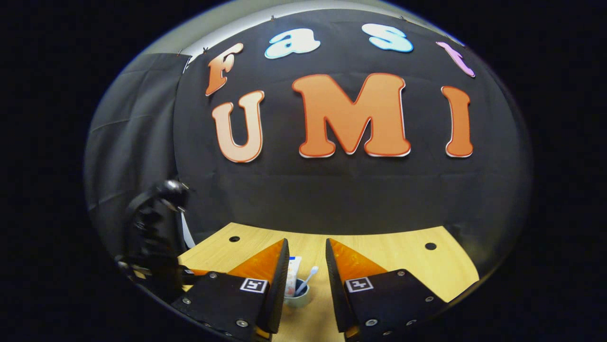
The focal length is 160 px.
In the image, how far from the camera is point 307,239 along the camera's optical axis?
0.58 m

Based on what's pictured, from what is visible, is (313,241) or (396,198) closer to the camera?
(396,198)

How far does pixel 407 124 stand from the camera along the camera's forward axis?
0.38 meters

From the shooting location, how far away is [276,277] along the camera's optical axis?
8.1 centimetres

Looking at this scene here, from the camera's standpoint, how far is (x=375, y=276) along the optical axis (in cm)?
6.6

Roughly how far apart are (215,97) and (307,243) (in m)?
0.86

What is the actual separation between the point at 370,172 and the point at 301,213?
32.2 cm

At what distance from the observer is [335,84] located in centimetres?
40.4

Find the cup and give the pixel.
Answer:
(299, 298)

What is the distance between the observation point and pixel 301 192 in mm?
565

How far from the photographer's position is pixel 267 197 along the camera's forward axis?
2.034ft

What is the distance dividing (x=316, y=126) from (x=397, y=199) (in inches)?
16.01

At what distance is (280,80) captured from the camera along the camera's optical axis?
44.9 centimetres

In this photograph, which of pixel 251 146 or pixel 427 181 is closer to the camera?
pixel 427 181

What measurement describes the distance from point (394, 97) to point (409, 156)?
0.23m

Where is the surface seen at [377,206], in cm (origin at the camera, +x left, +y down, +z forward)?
(-26.8, 13.1, 49.8)

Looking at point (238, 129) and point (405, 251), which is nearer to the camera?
point (405, 251)

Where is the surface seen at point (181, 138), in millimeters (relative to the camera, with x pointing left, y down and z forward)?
(734, -249, 660)
